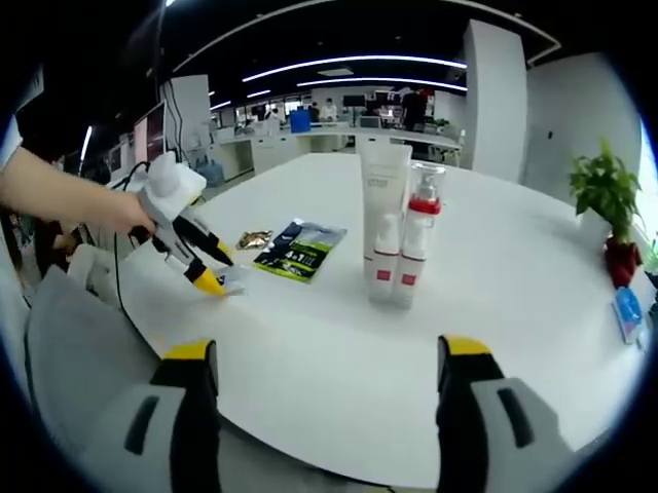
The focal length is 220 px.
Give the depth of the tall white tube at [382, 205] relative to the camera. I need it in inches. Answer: about 9.6 inches
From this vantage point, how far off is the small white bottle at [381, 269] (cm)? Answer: about 23.2 centimetres
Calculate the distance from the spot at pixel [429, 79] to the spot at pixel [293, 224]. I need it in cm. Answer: about 577.7 centimetres
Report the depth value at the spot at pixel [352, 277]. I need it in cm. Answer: about 31.0 centimetres
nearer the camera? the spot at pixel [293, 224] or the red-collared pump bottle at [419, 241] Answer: the red-collared pump bottle at [419, 241]
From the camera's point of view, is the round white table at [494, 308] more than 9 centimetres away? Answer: yes
